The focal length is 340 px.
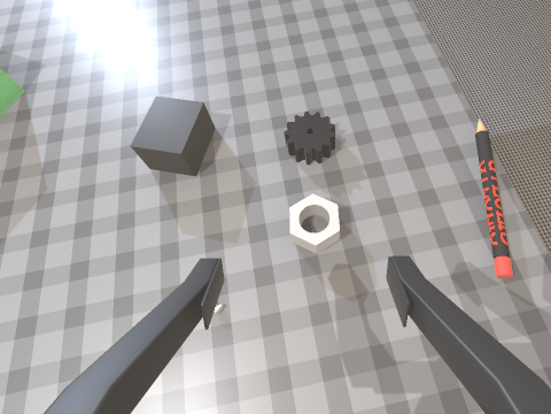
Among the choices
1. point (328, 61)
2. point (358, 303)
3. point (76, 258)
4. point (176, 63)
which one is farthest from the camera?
point (176, 63)

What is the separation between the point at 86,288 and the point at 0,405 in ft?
0.296

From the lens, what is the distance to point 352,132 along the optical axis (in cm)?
32.1

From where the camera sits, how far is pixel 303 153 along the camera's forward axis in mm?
306

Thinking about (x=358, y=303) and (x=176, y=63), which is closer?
(x=358, y=303)

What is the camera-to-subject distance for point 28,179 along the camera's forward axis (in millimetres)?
348

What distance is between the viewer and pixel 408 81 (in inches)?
13.39

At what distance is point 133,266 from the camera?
293mm

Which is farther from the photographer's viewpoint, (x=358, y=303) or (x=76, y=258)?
(x=76, y=258)

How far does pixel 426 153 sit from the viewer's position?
301mm

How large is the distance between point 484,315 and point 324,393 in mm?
129

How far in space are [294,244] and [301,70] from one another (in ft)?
0.641

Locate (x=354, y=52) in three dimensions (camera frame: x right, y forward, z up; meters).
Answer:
(0.087, 0.367, 0.169)

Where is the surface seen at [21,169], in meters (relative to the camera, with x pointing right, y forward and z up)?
(-0.241, 0.354, 0.036)

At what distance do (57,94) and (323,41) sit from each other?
0.293 meters

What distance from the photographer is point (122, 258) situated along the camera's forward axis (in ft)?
0.978

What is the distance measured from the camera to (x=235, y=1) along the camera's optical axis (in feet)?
1.409

